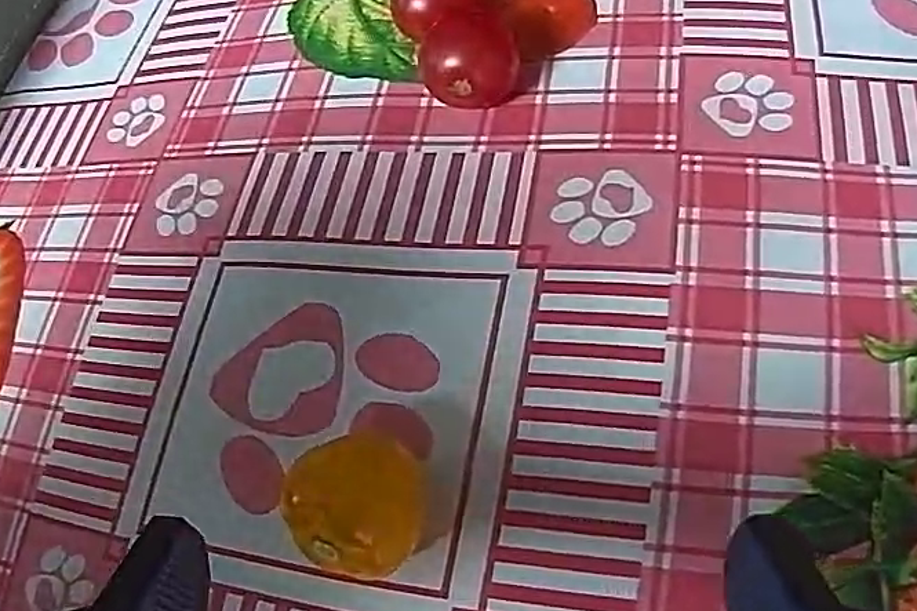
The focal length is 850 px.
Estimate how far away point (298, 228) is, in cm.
18.3
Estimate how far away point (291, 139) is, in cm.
19.6
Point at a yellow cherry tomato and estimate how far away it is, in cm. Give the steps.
Location: (355, 504)
Edges: (282, 483), (426, 519)
Size in pixels = sqrt((426 - 282)**2 + (519 - 483)**2) = 148 px
Real size ~ 2.4 cm
Distance from the camera = focal length * real size / size in pixels = 850 * 2.4 / 148 = 13.8 cm
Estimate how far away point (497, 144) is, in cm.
18.1
